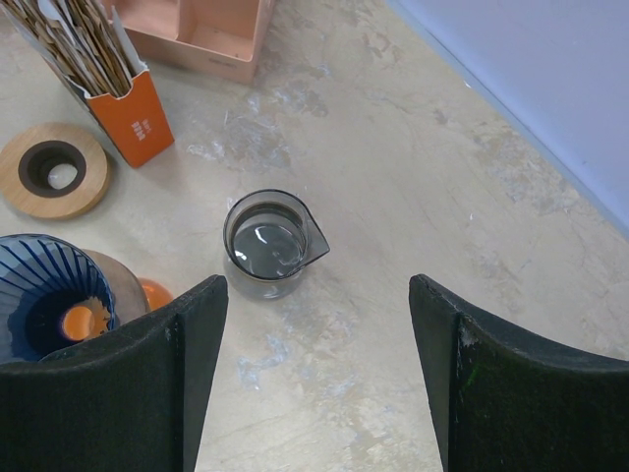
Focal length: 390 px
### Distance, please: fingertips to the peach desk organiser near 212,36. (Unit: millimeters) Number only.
431

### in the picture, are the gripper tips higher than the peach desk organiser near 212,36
no

